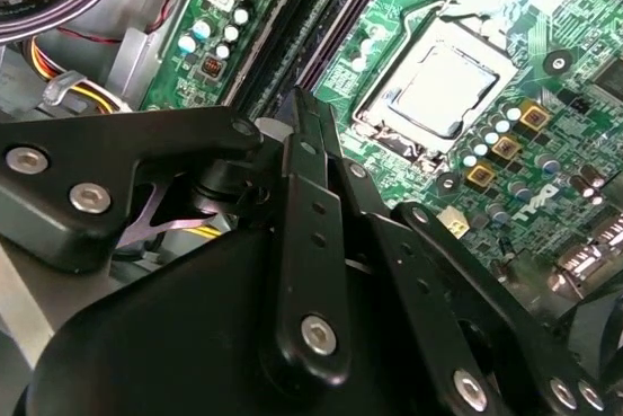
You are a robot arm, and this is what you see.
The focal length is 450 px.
The processor socket at (446, 77) less wide than 0.1 m?
Yes.
The processor socket at (446, 77) is how far from the camera?
0.199 m.
